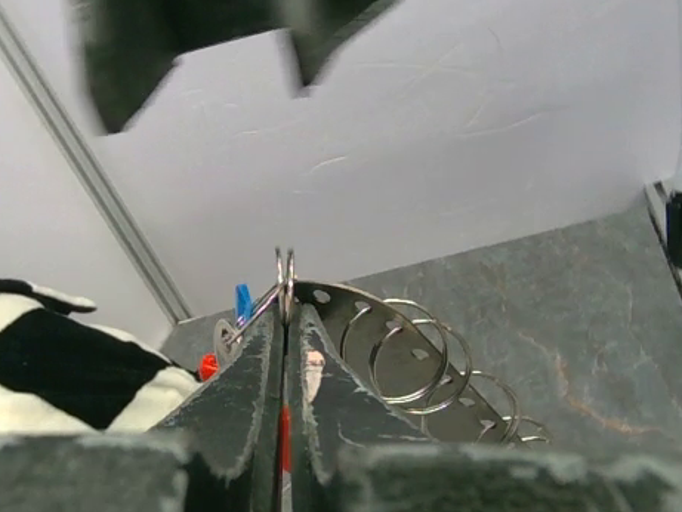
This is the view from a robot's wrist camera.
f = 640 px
Could you estimate how far pixel column 653, row 253 is from the camera, in cm?
Pixel column 653, row 253 sits about 70.2 cm away.
Which one is farther, camera-wise: pixel column 272, row 228 or pixel column 471, row 133?
It's pixel column 272, row 228.
Would you say pixel column 169, row 363 lies more than 28 cm from where the camera is?
Yep
Is pixel column 259, row 243 located more distant from the camera compared to pixel column 548, row 268?
Yep
